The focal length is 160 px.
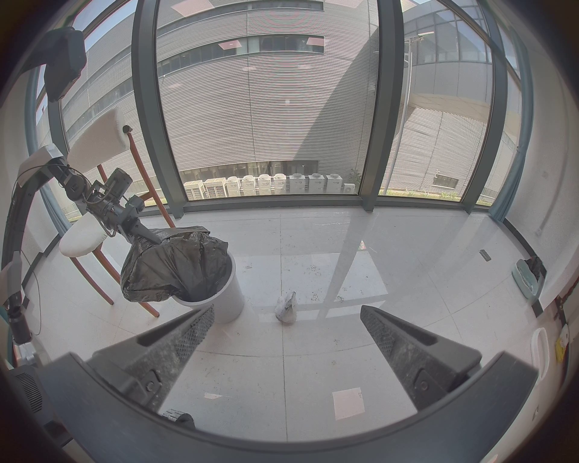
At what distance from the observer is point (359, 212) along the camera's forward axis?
1.09 metres

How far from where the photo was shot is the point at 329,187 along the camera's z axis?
1.16 m

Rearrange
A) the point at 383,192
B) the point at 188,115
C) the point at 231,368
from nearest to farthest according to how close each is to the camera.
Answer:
the point at 231,368
the point at 188,115
the point at 383,192

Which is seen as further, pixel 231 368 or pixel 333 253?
pixel 333 253

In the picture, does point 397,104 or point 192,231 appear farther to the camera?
point 397,104

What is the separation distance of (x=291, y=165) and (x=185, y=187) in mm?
849

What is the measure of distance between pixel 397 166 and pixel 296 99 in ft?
2.96

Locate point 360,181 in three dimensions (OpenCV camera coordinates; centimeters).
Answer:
(56.5, -39.5, 112.6)

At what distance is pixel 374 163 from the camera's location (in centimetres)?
92.9

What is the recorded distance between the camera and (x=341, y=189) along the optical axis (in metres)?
1.17

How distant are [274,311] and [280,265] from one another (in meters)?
0.23

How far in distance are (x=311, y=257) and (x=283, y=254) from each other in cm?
14.4

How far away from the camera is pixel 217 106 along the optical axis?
77.0 centimetres

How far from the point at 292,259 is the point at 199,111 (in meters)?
1.08

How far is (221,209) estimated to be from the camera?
1141mm

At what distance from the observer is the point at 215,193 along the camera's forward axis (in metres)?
1.16

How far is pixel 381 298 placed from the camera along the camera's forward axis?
1.971 ft

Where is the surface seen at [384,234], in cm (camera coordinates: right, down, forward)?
(61.8, 1.4, 90.8)

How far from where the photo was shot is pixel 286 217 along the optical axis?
1055 mm

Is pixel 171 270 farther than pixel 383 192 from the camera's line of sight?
No

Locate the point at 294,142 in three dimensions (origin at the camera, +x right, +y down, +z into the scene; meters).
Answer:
(0.047, -0.591, 0.949)

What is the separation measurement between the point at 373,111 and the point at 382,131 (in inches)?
6.99

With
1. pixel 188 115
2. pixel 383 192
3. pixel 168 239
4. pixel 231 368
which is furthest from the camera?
pixel 383 192
